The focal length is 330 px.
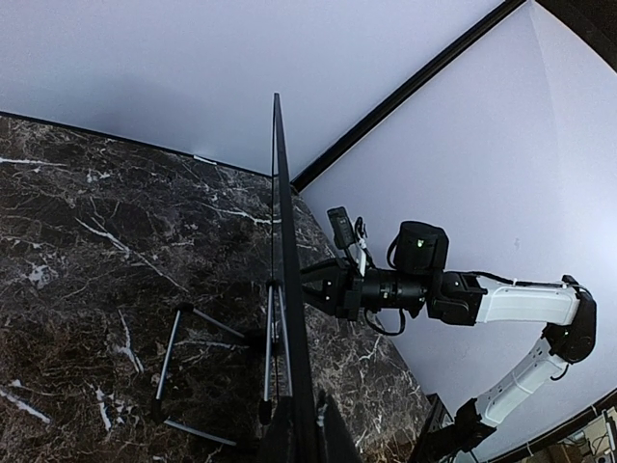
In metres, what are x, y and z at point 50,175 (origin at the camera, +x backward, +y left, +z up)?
(-0.326, 0.310, 0.072)

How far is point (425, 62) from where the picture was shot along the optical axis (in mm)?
785

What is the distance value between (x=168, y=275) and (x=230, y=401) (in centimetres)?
17.3

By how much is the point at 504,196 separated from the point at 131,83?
837 mm

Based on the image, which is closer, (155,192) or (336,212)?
(336,212)

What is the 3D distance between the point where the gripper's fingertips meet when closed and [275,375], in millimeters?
342

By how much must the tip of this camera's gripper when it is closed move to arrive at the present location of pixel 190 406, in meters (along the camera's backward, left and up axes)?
(-0.207, 0.116, -0.126)

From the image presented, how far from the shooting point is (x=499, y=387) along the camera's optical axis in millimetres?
489

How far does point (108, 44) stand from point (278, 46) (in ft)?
0.987

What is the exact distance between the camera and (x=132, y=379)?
0.888 ft

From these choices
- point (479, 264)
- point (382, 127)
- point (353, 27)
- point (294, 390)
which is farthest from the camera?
point (382, 127)

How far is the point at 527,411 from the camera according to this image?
628 mm

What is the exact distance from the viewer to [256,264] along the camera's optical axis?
559mm

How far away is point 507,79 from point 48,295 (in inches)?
40.35

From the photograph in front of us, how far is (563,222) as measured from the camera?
0.629 metres

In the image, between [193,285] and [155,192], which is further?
[155,192]

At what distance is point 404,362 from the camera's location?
2.443 ft

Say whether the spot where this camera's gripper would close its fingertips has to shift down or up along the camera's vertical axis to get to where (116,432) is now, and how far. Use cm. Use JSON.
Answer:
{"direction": "down", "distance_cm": 12.1}

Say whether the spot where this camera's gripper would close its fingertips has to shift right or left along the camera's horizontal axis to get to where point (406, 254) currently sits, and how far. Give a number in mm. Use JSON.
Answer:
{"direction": "right", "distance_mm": 141}

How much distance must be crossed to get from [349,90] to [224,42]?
37.1cm

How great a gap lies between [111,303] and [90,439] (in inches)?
5.73

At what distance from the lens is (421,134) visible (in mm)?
829

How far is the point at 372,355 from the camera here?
0.652 metres

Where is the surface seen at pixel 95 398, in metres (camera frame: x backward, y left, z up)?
(-0.230, 0.181, -0.147)

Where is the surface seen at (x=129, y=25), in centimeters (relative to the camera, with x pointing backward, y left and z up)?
(-36.0, 24.0, 29.2)

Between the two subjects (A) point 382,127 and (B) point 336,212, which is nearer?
(B) point 336,212

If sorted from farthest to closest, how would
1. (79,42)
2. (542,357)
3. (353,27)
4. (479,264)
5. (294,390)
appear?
(479,264) > (353,27) > (542,357) > (79,42) > (294,390)
